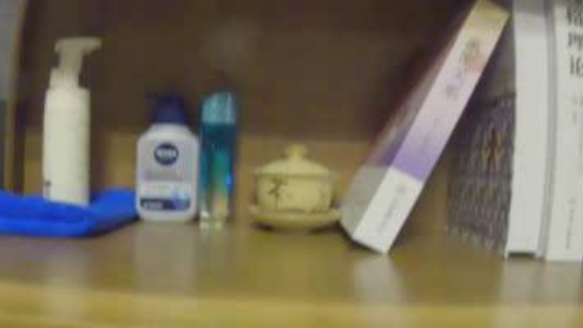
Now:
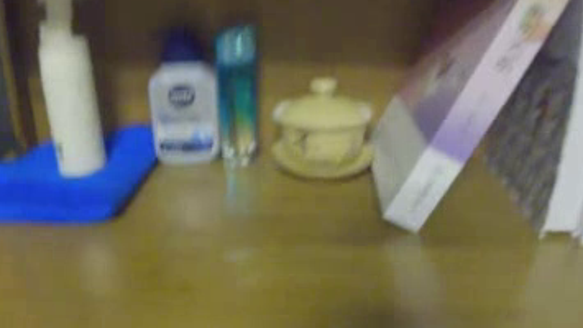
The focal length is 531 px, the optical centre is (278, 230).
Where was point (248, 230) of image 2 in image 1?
[220, 249]
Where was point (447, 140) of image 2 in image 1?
[406, 160]
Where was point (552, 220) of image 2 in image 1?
[513, 239]
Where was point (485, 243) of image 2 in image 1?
[452, 263]
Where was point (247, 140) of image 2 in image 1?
[222, 204]
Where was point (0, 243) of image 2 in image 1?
out of view
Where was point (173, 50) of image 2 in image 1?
[162, 112]
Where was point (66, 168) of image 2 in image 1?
[52, 196]
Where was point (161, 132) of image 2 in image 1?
[144, 188]
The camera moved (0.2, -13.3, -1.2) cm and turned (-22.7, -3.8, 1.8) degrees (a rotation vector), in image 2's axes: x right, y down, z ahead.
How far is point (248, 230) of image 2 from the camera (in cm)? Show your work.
Match in image 1: (220, 249)
Lens distortion: small
With the camera's turn undone = (220, 249) rotated by (22.7, 3.8, -1.8) degrees = (250, 32)
Shift in y = 32 - 230 = -198 px
Pixels from centre = 32 - 230 = -198 px
Depth = (focal length * move down - pixels from centre * move ahead) / shift = (531 * (-13.3) - (-198) * (-1.2)) / (-198) = (-7062.3 - 237.6) / (-198) = -7299.9 / (-198) = 36.9 cm
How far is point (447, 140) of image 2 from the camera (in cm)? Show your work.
Match in image 1: (406, 160)
Lens distortion: too large to triangulate
Depth by eye: about 33.1 cm
